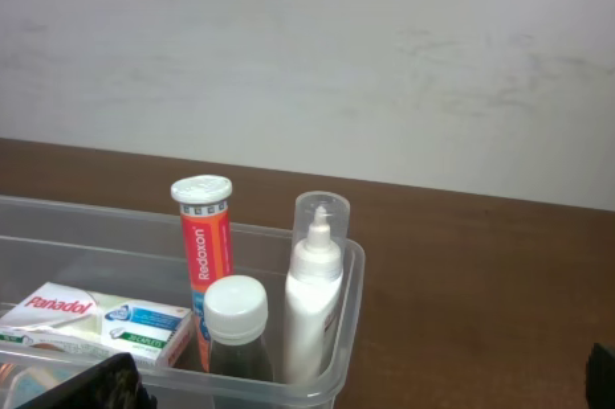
the white bottle at [316, 273] offset left or right = Left: 0.017 m.
the container at [7, 242] left-right relation to gripper = Left.
TCP to the white bottle at [316, 273] along tool axis = 0.133 m.
fingertip plane to the container at [7, 242] = 0.214 m.
